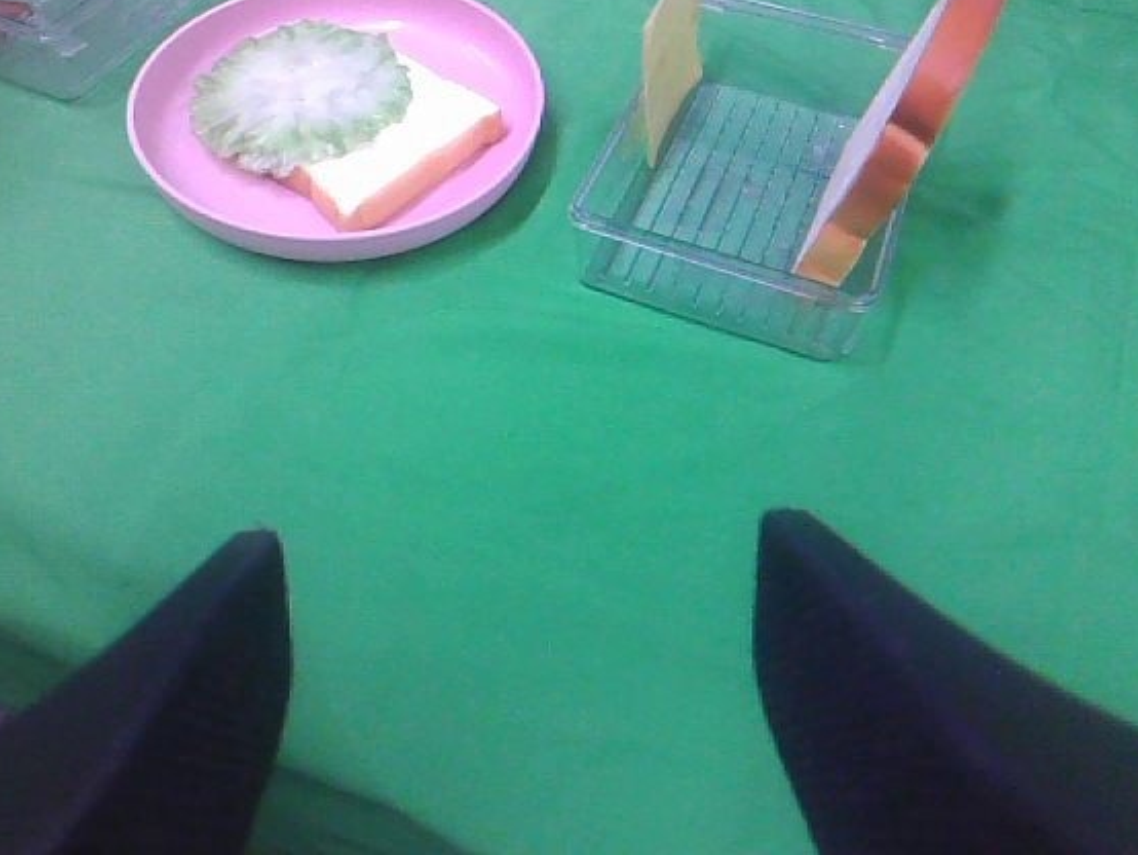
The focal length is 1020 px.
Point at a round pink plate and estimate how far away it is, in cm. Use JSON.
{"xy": [440, 27], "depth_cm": 58.0}
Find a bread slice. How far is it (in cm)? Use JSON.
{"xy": [358, 188], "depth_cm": 48.0}
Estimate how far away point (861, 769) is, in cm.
9.2
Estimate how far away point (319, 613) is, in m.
0.371
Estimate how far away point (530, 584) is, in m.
0.378
